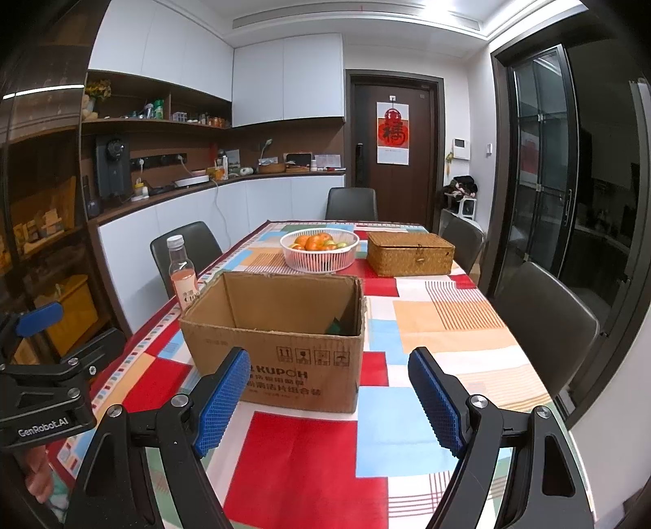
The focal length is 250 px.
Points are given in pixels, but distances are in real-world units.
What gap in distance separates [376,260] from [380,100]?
7.253ft

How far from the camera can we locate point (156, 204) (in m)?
1.030

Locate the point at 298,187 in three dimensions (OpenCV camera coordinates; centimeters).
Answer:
(-26.7, -80.5, 206.3)

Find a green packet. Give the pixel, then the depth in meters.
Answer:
(335, 324), 0.382 meters

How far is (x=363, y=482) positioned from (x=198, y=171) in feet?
6.749

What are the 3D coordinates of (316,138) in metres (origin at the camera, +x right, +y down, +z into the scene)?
(-0.119, -1.344, 2.112)

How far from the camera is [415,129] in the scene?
212.2 centimetres

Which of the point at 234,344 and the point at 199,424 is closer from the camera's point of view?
the point at 199,424

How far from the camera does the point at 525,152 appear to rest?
121.3cm

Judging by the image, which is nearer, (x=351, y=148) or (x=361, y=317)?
(x=361, y=317)

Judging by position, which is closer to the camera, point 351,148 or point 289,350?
point 289,350

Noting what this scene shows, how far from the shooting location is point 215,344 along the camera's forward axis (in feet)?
0.913

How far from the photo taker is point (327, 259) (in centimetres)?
71.7

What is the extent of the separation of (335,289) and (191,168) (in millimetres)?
2131

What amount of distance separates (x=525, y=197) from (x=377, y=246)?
1.501 meters

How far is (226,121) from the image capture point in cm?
192.8

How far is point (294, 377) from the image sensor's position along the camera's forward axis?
11.30 inches

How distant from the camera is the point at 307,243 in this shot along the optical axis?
0.823 meters
